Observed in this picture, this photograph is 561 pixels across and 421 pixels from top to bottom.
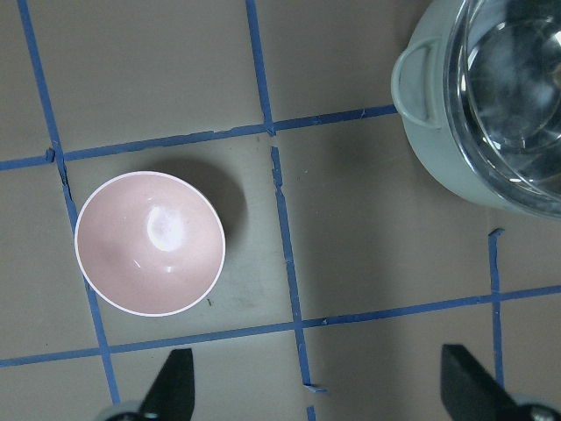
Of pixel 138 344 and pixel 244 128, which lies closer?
pixel 244 128

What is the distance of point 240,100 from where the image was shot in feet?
1.463

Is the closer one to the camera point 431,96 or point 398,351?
point 431,96

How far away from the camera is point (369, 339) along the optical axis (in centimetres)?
49.6

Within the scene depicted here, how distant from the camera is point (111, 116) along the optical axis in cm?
44.9

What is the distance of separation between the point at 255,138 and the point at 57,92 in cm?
22.2

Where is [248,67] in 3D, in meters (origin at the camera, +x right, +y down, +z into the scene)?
(-0.037, -0.156, 0.440)

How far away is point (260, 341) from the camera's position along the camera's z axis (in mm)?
496

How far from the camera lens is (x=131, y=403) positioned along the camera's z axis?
1.673 feet

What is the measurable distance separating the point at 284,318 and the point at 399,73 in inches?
12.04

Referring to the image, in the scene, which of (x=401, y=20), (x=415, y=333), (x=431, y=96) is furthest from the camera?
(x=415, y=333)

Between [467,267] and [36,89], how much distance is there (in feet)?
1.730

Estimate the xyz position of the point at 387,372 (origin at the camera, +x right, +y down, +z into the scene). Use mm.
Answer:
(130, 199, 504)

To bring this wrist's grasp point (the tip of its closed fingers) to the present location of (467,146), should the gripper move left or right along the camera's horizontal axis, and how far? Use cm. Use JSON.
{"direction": "right", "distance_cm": 13.5}

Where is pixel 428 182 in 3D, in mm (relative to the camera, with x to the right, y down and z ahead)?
(165, -33, 462)

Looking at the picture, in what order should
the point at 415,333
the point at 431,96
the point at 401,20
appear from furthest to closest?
the point at 415,333, the point at 401,20, the point at 431,96

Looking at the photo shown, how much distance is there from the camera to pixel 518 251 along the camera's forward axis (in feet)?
1.561

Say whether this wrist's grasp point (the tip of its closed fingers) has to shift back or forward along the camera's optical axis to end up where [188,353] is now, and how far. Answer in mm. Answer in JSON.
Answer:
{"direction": "back", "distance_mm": 20}

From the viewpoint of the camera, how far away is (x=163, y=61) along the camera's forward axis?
438 mm

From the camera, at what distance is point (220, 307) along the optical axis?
48.9 cm

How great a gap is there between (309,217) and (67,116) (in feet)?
0.958

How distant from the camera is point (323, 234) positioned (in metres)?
0.473

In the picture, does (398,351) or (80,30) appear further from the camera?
(398,351)

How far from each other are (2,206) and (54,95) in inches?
5.65

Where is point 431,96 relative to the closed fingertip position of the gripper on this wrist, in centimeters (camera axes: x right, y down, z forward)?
(10.8, -15.1, 16.8)

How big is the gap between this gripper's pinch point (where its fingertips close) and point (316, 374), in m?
0.374

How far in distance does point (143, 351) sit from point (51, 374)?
121 millimetres
